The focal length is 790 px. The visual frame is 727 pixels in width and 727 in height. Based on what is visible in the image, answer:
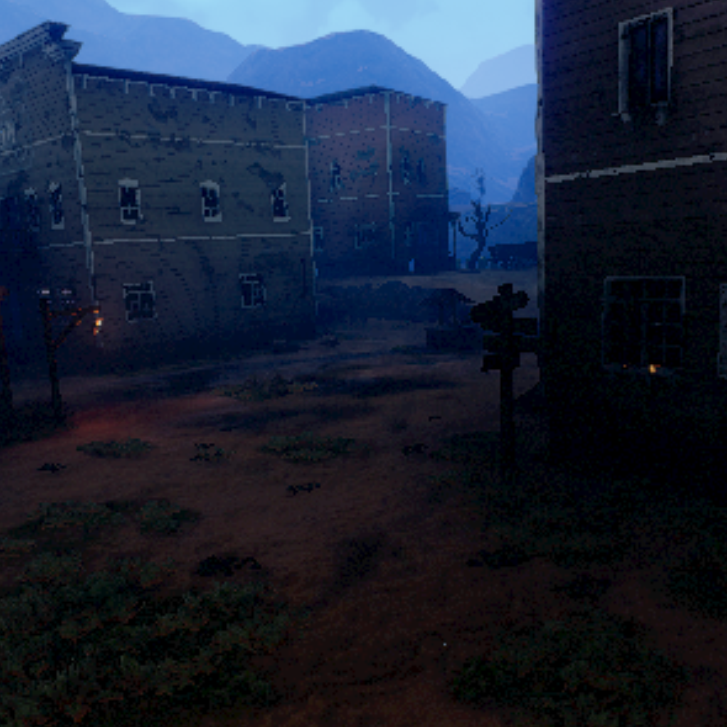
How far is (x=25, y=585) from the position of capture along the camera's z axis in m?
9.80

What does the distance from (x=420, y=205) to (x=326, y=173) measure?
6533 millimetres

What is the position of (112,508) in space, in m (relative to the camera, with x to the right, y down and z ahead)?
(-4.36, 2.52, 13.22)

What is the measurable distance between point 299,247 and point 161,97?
948 centimetres

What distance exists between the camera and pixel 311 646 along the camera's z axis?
8107mm

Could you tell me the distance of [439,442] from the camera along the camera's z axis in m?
16.5

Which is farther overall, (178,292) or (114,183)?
(178,292)

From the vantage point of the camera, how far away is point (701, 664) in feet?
24.4

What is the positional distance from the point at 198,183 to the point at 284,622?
27.5m

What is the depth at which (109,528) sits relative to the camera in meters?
12.3

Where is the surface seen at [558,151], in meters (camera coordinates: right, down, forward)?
(3.21, -3.53, 13.67)

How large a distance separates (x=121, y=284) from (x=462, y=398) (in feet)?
52.4

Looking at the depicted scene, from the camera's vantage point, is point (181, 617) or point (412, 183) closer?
point (181, 617)

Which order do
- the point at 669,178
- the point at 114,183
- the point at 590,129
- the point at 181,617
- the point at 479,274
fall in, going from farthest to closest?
the point at 479,274
the point at 114,183
the point at 590,129
the point at 669,178
the point at 181,617

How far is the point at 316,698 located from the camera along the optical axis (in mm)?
7109

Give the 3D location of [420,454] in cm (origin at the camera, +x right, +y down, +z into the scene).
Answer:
(106, 182, 1552)

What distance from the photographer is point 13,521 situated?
12.8 m

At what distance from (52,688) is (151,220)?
87.8 feet

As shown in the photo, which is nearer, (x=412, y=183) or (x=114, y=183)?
(x=114, y=183)

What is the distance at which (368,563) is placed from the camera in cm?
1026

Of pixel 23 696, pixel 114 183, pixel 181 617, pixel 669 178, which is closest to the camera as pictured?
pixel 23 696

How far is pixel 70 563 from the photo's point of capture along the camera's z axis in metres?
10.7

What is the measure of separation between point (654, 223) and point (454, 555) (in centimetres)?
610
